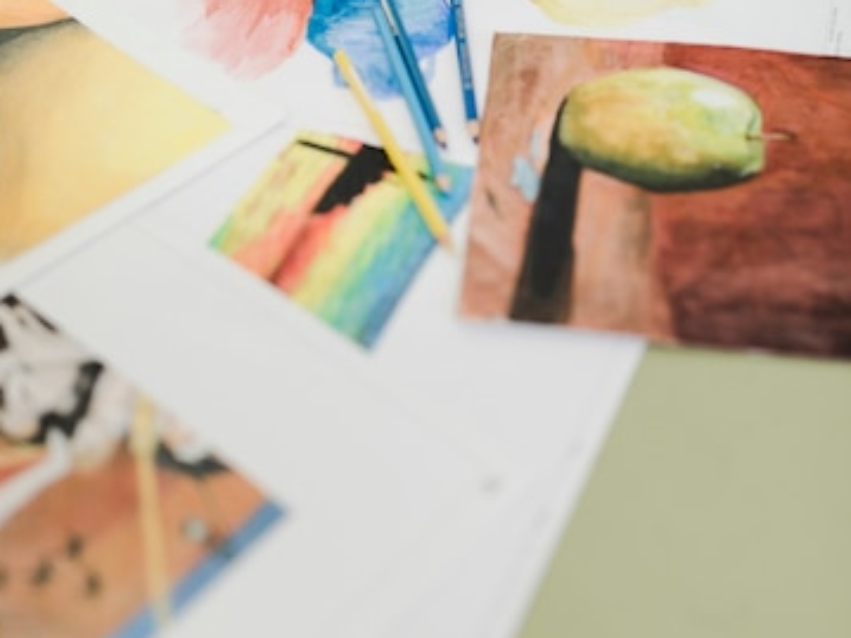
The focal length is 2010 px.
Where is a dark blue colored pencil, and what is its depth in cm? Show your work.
Position in the image: (411, 100)
Endpoints: (375, 5), (446, 190)
Size in the image = √((446 − 375)² + (190 − 5)²) = 198 px
Actual size ≈ 12.4 cm
Depth = focal length × actual size ÷ size in the image = 2010 × 12.4 ÷ 198 = 125.9 cm
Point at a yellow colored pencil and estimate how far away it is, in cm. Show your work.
Position in the image: (397, 152)
Endpoints: (337, 53), (449, 243)
Size in the image = √((449 − 337)² + (243 − 53)²) = 221 px
Actual size ≈ 13.2 cm
Depth = focal length × actual size ÷ size in the image = 2010 × 13.2 ÷ 221 = 120.1 cm
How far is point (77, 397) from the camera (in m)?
1.102
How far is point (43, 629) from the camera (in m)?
1.012
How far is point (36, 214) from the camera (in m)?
1.210
